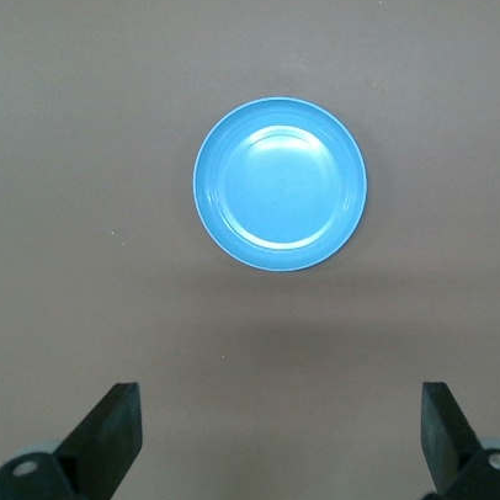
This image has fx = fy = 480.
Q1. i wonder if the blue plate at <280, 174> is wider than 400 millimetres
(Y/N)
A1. N

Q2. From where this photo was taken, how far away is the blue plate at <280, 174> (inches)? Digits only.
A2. 22.0

